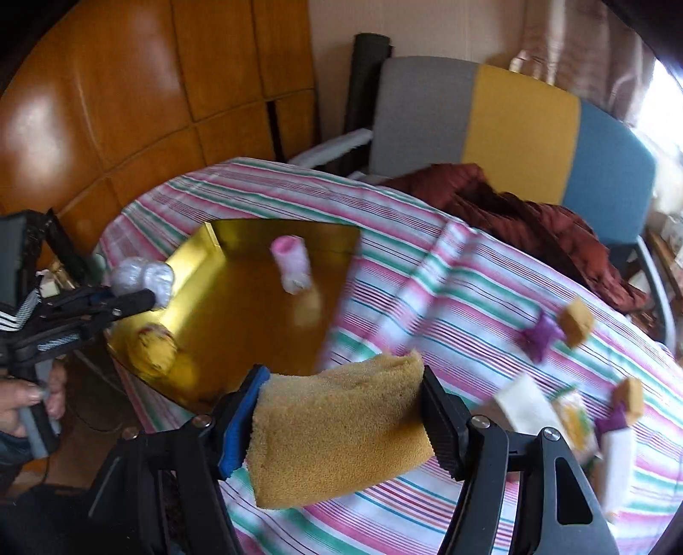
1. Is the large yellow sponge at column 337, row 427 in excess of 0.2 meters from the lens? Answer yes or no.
no
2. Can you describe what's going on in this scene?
A dark gripper holds a spongy tan object above a table with a striped cloth, while another gripper, with a hand near it, reaches in from the left. A shiny gold tray sits on the table, and several small items are scattered on the right. Behind the table are a multicoloured seat with a reddish-brown cloth on it and wood panelling.
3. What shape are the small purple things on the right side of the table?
The one farther back looks pointed, a bit like a star.
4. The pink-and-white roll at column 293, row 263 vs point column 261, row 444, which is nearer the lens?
Of the pink-and-white roll at column 293, row 263 and point column 261, row 444, the camera is closer to point column 261, row 444.
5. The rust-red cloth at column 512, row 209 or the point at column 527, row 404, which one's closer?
Between the point at column 527, row 404 and the rust-red cloth at column 512, row 209, the one more in the foreground is the point at column 527, row 404.
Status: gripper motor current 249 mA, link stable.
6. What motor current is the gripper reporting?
The gripper is reporting a motor current of 249 mA.
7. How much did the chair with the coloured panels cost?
I can't tell its price from the photo.
